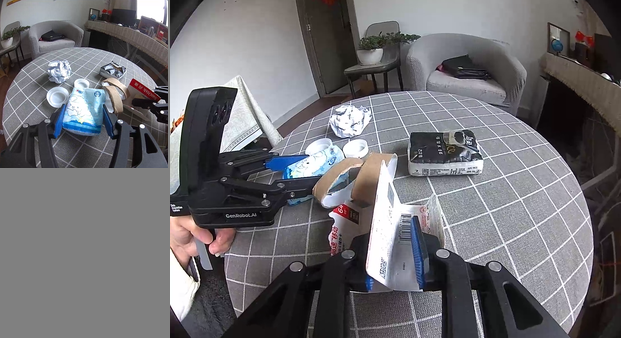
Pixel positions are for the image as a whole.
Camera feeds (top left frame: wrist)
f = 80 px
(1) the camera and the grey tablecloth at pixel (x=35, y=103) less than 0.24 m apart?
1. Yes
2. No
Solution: 1.
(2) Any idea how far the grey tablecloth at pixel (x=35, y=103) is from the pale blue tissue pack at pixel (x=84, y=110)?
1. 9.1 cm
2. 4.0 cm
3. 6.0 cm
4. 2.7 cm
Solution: 1.
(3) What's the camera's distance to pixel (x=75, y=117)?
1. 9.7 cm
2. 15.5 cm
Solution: 1.
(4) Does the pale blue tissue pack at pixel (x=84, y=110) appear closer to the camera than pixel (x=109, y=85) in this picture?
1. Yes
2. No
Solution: 1.
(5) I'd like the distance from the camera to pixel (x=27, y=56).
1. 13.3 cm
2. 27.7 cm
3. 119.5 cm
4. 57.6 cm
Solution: 3.
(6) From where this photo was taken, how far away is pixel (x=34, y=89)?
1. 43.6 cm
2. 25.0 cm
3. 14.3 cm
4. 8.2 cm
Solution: 3.
